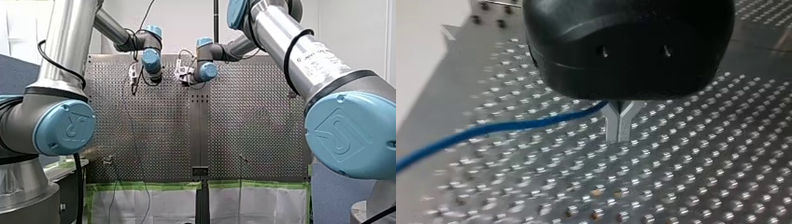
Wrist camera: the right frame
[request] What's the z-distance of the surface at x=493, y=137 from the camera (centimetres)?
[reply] approx. 25 cm
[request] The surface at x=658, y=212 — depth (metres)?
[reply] approx. 0.23 m
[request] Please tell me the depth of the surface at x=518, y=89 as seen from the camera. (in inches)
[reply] approx. 11 in
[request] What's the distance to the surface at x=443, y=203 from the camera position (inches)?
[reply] approx. 8 in
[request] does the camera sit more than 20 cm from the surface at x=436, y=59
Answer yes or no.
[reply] yes
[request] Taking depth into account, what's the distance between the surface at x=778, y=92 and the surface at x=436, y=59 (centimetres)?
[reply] approx. 39 cm
